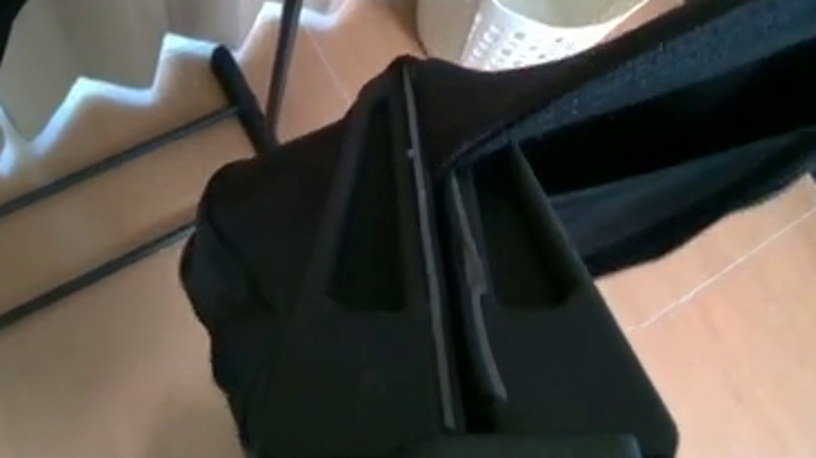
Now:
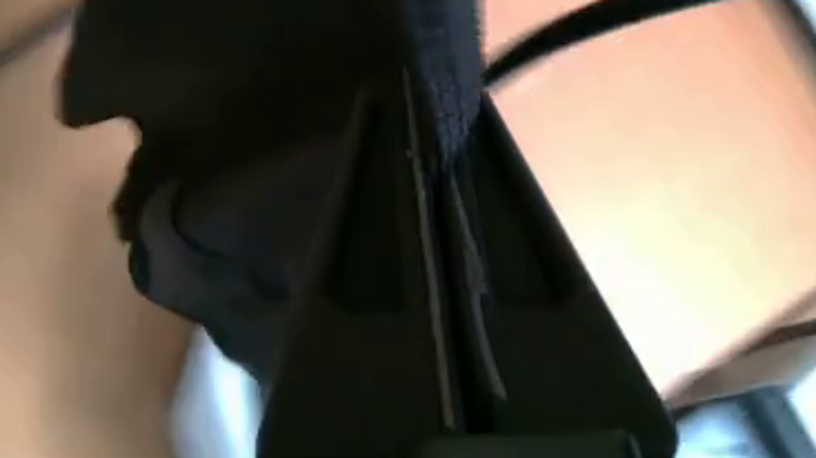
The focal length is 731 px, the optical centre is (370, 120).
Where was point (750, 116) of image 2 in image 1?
out of view
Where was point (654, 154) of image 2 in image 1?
[767, 420]
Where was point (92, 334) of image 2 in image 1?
out of view
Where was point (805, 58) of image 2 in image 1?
out of view
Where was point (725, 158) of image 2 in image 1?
out of view
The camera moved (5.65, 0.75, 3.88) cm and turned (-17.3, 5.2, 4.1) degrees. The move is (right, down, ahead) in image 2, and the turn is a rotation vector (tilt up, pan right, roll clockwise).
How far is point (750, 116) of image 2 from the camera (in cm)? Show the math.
In image 1: out of view, so can't triangulate
Estimated depth ≈ 149.0 cm
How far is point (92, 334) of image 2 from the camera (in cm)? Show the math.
In image 1: out of view, so can't triangulate
Estimated depth ≈ 111.1 cm
